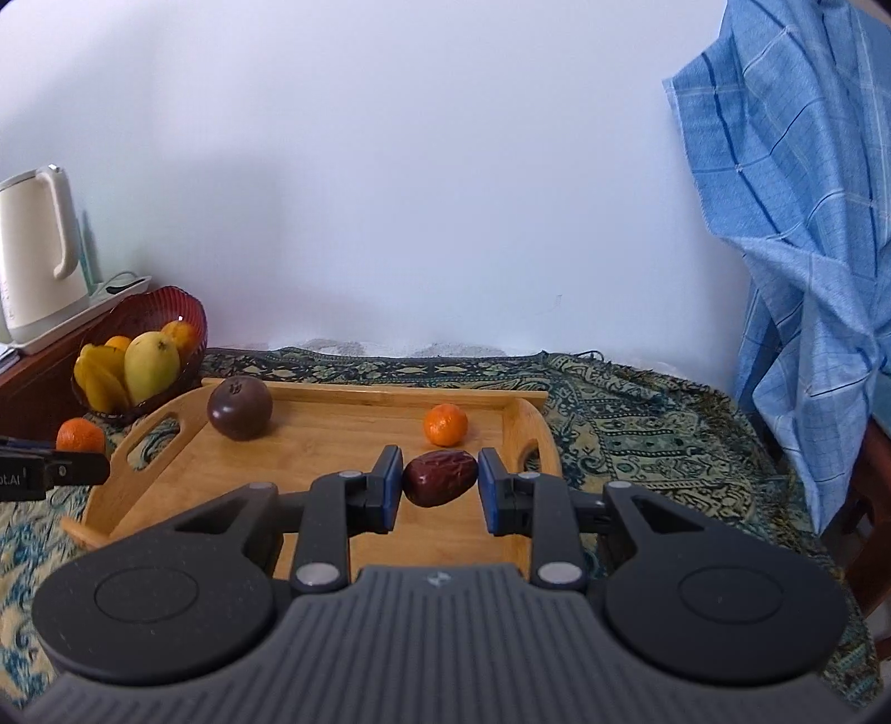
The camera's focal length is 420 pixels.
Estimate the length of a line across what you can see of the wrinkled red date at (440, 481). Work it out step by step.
Real size ≈ 1.8 cm
Edges: (433, 451), (446, 502)
Apparent size = √((446 − 433)² + (502 − 451)²) = 53 px
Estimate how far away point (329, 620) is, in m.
0.046
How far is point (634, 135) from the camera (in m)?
0.448
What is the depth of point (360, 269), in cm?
58.1
